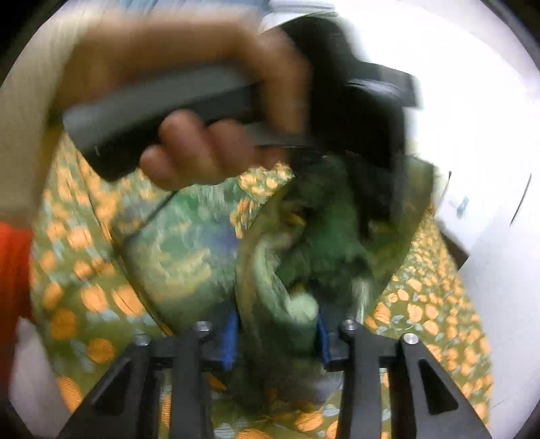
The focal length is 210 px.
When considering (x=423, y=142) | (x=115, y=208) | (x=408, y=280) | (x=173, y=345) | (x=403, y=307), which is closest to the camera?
(x=173, y=345)

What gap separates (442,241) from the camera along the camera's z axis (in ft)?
2.75

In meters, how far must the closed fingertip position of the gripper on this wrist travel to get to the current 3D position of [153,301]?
0.15

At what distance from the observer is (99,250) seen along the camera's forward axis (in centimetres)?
21.4

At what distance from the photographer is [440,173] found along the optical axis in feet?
4.01

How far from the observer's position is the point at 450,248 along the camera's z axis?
1.15 meters

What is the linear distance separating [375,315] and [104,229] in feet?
1.51

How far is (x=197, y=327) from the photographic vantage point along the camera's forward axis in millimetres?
79

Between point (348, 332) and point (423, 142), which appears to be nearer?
point (348, 332)

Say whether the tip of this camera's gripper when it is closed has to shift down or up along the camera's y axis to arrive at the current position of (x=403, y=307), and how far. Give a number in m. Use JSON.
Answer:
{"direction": "down", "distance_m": 0.111}

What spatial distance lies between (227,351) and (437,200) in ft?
6.09

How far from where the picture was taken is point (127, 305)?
18.1 centimetres

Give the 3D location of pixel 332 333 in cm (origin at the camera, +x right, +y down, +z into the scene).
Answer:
(2.6, 4.3, 8.0)

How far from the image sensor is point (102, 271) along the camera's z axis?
0.19 metres

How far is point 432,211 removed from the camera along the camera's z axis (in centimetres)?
115.8

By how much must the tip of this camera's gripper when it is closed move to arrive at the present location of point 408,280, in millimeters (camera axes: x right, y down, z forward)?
(332, 78, 292)

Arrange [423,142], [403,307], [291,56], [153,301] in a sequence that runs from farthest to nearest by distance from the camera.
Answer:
[423,142] > [403,307] > [153,301] > [291,56]

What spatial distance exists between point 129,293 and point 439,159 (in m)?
1.97

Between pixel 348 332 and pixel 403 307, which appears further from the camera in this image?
pixel 403 307

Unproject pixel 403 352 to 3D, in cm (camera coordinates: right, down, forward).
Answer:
(5.2, 4.7, 6.0)

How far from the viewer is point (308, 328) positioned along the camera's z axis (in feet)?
0.29

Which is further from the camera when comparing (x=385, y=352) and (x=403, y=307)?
(x=403, y=307)

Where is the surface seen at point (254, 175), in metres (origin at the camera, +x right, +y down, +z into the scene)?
(-0.054, -0.176, 0.622)

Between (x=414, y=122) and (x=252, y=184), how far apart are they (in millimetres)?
1691

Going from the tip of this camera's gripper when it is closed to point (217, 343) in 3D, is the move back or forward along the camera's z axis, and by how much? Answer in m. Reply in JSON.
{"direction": "back", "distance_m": 0.055}

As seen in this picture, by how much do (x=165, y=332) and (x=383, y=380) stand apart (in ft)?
0.91
